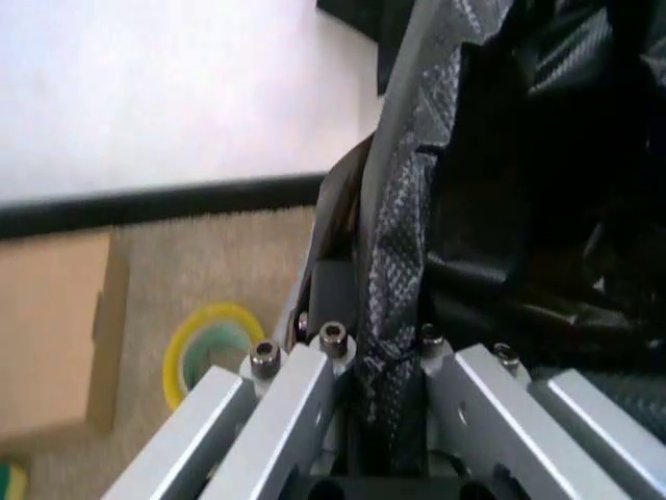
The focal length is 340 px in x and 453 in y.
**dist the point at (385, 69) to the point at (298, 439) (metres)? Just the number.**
0.349

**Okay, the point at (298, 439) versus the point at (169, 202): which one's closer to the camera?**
point at (298, 439)

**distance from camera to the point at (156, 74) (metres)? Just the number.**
0.406

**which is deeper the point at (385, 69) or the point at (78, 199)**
point at (78, 199)

